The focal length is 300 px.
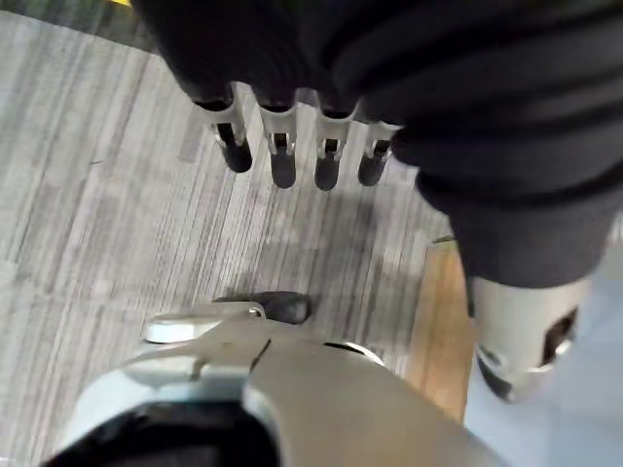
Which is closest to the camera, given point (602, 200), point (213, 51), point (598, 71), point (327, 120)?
point (598, 71)

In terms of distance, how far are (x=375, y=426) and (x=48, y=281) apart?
652mm

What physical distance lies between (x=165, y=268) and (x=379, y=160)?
49.2 centimetres

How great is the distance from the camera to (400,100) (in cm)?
8.1

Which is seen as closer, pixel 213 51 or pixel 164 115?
pixel 213 51

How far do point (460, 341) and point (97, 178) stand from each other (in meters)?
0.729

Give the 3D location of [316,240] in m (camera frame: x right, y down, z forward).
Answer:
(-0.005, -0.021, 0.617)

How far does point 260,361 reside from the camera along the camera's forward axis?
0.141 meters

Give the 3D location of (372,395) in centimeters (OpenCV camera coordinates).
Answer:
(2.1, 5.6, 11.9)

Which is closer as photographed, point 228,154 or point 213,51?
point 213,51

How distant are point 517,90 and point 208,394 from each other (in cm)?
13.9

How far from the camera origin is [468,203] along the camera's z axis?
3.89 inches

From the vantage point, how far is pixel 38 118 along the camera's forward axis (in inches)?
21.31

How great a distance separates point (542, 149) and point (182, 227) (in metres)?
0.590

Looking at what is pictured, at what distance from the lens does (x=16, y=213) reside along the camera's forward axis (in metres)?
0.527

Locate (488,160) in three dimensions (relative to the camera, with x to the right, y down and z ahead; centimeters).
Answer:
(4.5, -2.4, 8.2)

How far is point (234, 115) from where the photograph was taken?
0.163m

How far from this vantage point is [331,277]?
61.8cm

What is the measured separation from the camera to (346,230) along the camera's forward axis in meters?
0.631

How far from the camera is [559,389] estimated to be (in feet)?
1.206

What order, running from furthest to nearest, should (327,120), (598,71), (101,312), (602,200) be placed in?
(101,312) → (327,120) → (602,200) → (598,71)

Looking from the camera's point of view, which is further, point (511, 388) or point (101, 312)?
point (101, 312)

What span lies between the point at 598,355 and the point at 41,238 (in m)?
0.824
